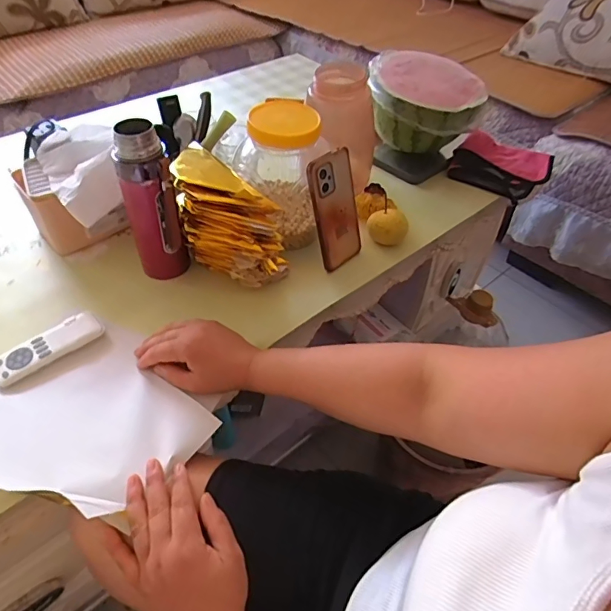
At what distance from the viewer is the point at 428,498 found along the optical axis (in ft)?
1.733

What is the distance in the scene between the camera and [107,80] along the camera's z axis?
1341 mm

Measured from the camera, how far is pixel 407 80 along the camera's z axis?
761 millimetres

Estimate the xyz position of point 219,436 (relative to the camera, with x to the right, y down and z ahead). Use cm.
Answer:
(-15.8, 23.7, 84.9)

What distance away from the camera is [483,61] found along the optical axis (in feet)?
4.627

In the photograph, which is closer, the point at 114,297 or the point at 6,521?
the point at 6,521

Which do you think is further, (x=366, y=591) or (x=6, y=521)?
(x=6, y=521)

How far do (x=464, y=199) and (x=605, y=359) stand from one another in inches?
22.53

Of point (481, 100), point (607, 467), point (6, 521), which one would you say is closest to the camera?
point (607, 467)

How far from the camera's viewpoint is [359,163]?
0.833m

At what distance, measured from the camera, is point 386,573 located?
0.419 m

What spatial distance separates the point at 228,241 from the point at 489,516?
1.323 ft

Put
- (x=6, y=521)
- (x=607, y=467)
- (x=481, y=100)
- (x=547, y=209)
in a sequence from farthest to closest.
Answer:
(x=547, y=209) → (x=481, y=100) → (x=6, y=521) → (x=607, y=467)

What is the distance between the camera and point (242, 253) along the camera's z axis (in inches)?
22.93

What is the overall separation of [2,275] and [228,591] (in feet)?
1.748

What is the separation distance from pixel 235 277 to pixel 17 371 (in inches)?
11.21

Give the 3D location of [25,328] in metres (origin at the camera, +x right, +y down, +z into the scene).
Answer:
(-0.365, 0.029, 0.590)

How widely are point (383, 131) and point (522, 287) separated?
0.797 metres

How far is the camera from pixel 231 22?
1610 mm

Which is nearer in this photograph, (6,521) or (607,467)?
(607,467)

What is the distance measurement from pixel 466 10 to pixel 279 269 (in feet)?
5.687

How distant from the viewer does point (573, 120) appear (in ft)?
3.833

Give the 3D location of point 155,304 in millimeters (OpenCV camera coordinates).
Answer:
(-211, -2, 638)
